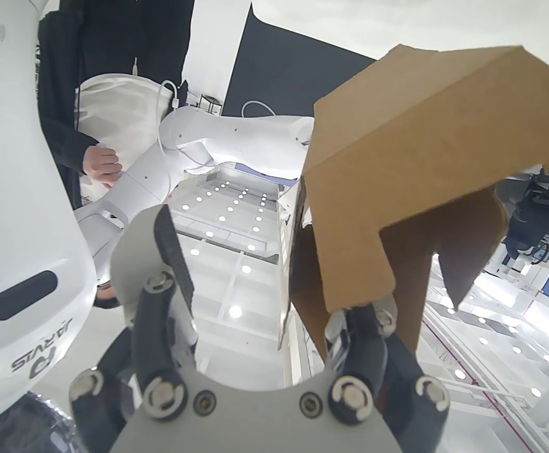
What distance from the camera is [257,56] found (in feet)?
3.393

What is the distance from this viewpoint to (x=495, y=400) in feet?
18.439

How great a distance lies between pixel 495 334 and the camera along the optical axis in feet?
21.806

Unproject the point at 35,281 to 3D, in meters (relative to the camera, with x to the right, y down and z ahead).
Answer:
(-0.234, 0.054, 0.219)

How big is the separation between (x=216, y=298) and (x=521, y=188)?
7327 millimetres

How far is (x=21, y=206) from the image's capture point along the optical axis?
0.212 m

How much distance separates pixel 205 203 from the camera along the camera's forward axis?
9647 mm

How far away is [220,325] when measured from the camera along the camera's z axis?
707.9cm

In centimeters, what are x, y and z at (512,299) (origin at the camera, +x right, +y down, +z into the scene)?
(602.7, 184.3, 627.8)

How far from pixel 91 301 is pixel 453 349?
29.321 feet

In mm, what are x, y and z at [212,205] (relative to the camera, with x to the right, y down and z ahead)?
(-2433, -813, 9735)

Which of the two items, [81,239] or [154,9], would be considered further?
[154,9]

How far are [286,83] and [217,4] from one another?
4.551 feet

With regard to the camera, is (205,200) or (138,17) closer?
(138,17)

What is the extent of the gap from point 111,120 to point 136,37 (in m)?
0.271

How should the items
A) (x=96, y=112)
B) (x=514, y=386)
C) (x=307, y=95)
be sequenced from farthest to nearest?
(x=514, y=386)
(x=307, y=95)
(x=96, y=112)

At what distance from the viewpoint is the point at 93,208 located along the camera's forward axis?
0.466 metres

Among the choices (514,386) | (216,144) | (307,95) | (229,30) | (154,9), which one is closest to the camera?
(216,144)

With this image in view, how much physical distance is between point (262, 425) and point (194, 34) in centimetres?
325.5

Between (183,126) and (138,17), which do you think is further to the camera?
(138,17)

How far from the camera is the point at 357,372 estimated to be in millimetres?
70

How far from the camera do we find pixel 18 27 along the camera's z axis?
178mm

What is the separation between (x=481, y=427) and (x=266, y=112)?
26.399 ft
